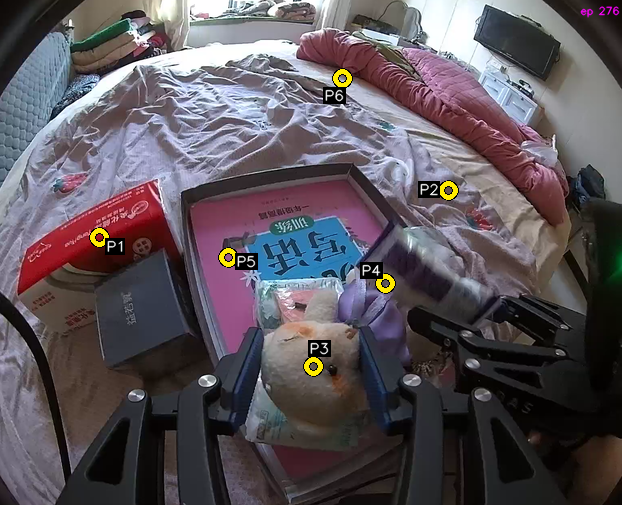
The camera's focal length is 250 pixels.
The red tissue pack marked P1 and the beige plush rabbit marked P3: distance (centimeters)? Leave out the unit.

18.4

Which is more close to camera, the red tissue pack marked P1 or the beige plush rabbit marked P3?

beige plush rabbit

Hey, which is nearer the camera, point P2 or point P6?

point P2

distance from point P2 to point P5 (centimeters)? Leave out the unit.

36.9

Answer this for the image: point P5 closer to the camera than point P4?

nope

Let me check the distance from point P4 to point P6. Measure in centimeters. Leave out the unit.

88.7

